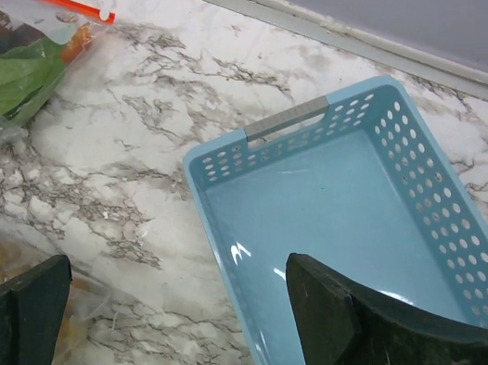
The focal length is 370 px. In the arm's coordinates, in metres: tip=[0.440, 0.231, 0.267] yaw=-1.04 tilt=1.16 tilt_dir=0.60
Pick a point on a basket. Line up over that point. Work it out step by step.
Basket: at (358, 191)
Going straight down, the gripper lands at: (221, 295)
Offset right in the image ≈ 0.150 m
Offset up in the image ≈ 0.105 m
Image right, in the arm's axes = (cos(yaw), sin(yaw)) = (cos(-1.04), sin(-1.04)) = (0.506, -0.862)
Image up, in the arm's axes = (-sin(yaw), cos(yaw)) = (0.862, 0.506)
Move = offset right · image right + offset up · image up = 0.150 · (0.506, -0.862) + 0.105 · (0.862, 0.506) = (0.166, -0.076) m
New position = tip + move = (0.440, 0.231) + (0.166, -0.076) = (0.606, 0.155) m
Distance to move = √(0.166² + (-0.076)²) = 0.183 m
Lined up to begin with (within 0.02 m)? 0.183 ≥ 0.02, so no
